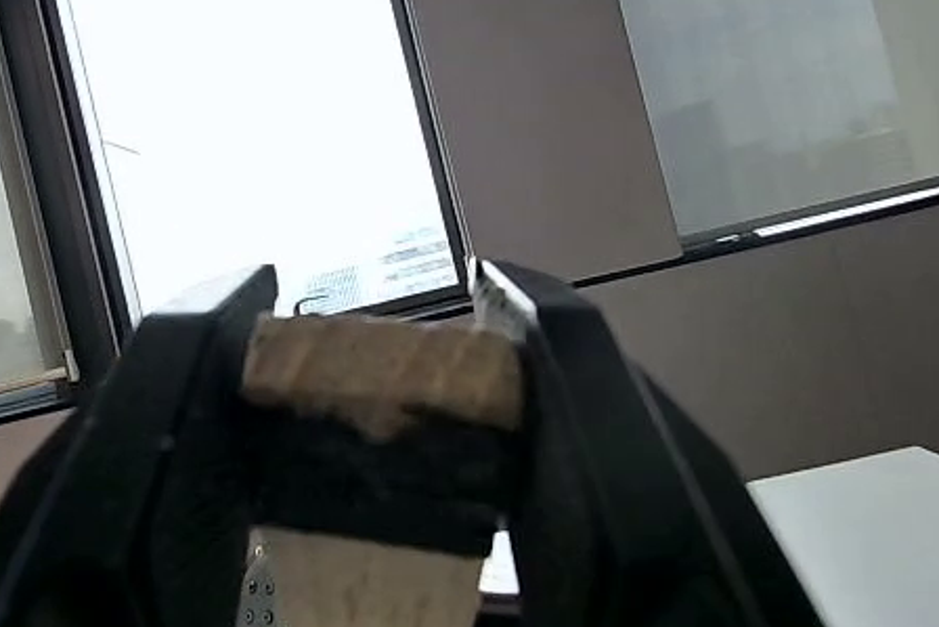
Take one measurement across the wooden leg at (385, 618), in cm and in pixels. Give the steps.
True span ≈ 2.9 cm
Opposite edges: (277, 618), (474, 618)
Apparent span = 474 - 277 = 197 px
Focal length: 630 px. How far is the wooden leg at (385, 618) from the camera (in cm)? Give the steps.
Distance = focal length × true span / apparent span = 630 × 2.9 / 197 = 9.3 cm
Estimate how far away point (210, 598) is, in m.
0.069
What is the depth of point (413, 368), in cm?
7.7
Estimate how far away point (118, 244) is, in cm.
163.3
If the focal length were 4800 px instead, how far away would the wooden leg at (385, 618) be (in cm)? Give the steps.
Distance = focal length × true span / apparent span = 4800 × 2.9 / 197 = 70.7 cm
